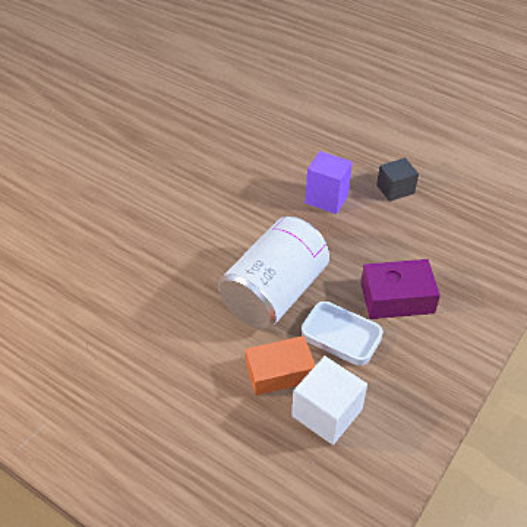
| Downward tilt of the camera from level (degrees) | 49 |
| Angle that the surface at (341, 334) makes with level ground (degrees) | 0 |
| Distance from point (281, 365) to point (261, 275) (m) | 0.091 |
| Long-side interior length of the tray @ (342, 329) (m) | 0.073 |
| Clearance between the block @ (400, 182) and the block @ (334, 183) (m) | 0.042 |
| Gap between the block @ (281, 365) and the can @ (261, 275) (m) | 0.021 |
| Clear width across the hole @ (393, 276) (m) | 0.017 |
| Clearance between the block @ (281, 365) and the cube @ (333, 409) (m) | 0.006 |
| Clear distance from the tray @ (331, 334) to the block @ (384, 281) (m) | 0.009 |
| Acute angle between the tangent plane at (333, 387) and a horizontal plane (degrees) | 0 |
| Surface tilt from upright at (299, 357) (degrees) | 90 |
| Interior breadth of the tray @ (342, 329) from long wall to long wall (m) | 0.046 |
